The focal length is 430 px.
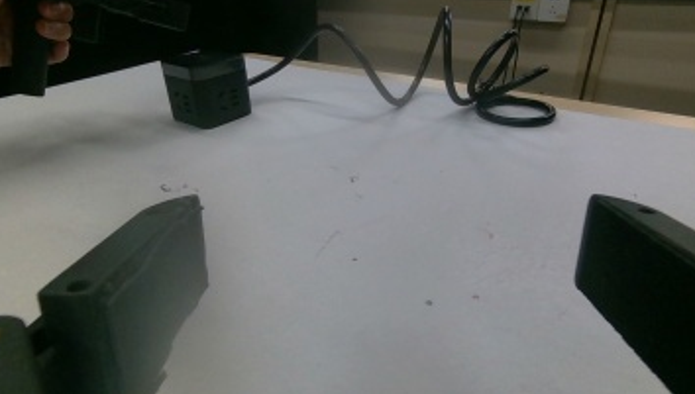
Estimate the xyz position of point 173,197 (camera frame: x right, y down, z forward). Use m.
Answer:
(-0.117, 0.000, 0.289)

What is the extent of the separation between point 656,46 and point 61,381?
1559mm

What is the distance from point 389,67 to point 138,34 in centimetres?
101.7

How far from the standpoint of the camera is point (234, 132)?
0.380 metres

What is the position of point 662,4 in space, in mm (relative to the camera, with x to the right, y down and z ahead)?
(886, -541, 1165)

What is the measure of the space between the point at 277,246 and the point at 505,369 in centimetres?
12.9

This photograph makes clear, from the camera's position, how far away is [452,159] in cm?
32.1

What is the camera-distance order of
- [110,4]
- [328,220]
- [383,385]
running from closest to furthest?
[383,385] < [328,220] < [110,4]

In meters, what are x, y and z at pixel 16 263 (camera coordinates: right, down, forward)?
(-0.180, 0.036, 0.234)

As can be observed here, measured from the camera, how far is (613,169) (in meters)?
0.297

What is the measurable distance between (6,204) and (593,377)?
1.158 ft

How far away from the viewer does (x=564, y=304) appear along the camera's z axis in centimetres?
19.2

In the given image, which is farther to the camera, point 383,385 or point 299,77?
point 299,77

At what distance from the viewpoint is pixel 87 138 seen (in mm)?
384

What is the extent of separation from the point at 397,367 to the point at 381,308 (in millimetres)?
32

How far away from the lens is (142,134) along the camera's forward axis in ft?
1.262

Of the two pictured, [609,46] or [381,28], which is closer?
[609,46]

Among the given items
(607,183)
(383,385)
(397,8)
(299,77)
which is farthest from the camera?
(397,8)

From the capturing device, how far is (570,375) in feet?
0.531

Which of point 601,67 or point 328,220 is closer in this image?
point 328,220

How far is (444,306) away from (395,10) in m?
1.595

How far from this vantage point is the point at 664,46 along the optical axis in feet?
3.946

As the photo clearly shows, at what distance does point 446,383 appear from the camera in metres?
0.162
